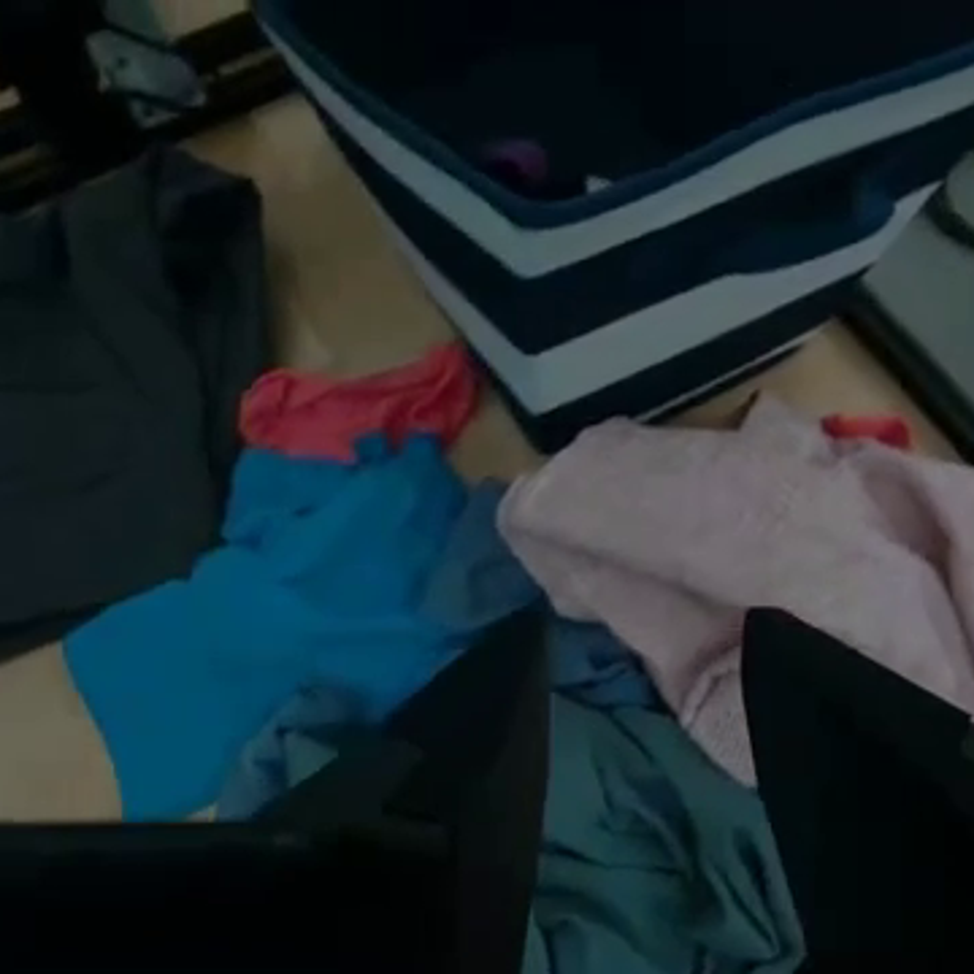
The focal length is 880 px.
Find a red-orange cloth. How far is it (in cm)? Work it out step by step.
Pixel: (312, 409)
Edges: (243, 424), (478, 389)
Size in pixels = √((478 − 243)² + (424 − 389)²) = 238 px
Real size ≈ 14.5 cm
Depth = focal length × real size / size in pixels = 880 × 14.5 / 238 = 53.6 cm
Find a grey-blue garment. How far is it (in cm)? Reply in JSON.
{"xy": [658, 902], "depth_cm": 39.8}
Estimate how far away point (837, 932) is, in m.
0.08
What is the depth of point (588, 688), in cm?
44.1
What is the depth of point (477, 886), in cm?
6.4
